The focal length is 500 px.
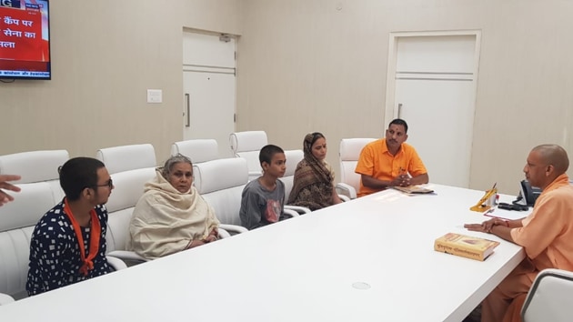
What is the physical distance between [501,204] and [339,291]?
1.98m

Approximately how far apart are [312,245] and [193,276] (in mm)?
663

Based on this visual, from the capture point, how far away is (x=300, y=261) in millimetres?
2158

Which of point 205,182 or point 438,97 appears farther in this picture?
point 438,97

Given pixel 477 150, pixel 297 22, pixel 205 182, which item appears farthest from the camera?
pixel 297 22

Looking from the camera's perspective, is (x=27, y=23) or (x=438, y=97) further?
(x=438, y=97)

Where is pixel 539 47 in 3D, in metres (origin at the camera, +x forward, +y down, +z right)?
(5.00, -1.13, 2.52)

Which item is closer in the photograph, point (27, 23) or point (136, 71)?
point (27, 23)

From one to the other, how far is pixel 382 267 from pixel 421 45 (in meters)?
4.27

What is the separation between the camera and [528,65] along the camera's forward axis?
200 inches

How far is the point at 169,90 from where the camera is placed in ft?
19.9

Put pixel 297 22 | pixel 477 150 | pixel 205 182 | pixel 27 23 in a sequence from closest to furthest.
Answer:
pixel 205 182 → pixel 27 23 → pixel 477 150 → pixel 297 22

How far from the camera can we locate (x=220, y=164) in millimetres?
3479

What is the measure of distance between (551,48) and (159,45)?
4207 millimetres

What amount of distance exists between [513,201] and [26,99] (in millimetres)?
4319

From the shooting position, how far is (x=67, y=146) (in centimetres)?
513

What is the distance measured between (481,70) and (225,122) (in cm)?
342

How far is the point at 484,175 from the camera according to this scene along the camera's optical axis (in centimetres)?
546

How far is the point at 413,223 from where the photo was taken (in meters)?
2.86

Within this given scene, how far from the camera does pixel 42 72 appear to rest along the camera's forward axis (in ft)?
15.8

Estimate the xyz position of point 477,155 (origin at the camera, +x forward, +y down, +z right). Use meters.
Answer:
(5.47, -0.05, 2.09)

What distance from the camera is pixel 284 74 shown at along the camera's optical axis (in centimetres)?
682

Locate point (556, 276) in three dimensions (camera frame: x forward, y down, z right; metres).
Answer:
(1.86, 0.43, 1.00)
